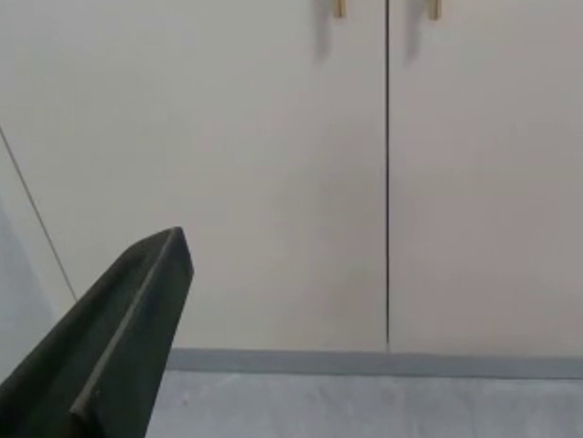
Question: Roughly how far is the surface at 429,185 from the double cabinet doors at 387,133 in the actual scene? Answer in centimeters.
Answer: They're about 8.2 centimetres apart.

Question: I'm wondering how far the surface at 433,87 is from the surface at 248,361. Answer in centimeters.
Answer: approx 57.1 centimetres

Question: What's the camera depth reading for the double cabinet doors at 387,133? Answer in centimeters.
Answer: The double cabinet doors at 387,133 sits about 65.9 centimetres away.

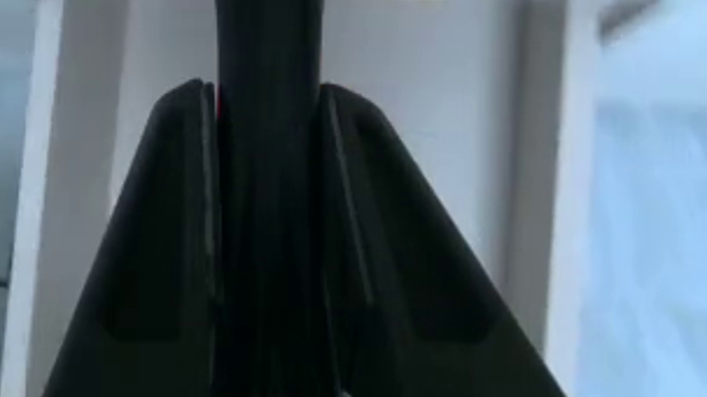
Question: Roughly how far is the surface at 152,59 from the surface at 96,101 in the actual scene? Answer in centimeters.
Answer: They're about 7.8 centimetres apart.

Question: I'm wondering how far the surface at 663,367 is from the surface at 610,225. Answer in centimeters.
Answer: approx 19.1 centimetres

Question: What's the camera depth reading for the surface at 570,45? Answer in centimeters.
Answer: The surface at 570,45 sits about 51.9 centimetres away.

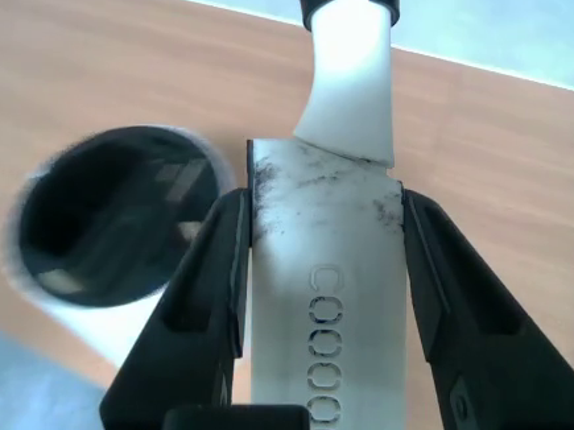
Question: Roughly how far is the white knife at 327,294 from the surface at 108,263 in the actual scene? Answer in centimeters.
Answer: They're about 20.9 centimetres apart.

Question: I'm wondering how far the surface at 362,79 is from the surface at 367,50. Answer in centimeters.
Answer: approx 0.9 centimetres

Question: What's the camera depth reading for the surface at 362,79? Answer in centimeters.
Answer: The surface at 362,79 sits about 12.1 centimetres away.

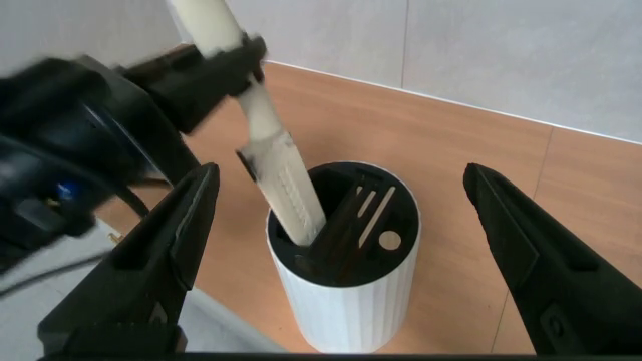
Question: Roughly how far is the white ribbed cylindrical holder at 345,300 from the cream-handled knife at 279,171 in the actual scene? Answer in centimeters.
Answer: They're about 12.6 centimetres apart.

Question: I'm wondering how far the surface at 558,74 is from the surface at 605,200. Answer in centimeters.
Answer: approx 24.8 centimetres

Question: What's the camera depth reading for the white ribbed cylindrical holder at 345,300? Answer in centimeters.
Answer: The white ribbed cylindrical holder at 345,300 sits about 28.6 centimetres away.

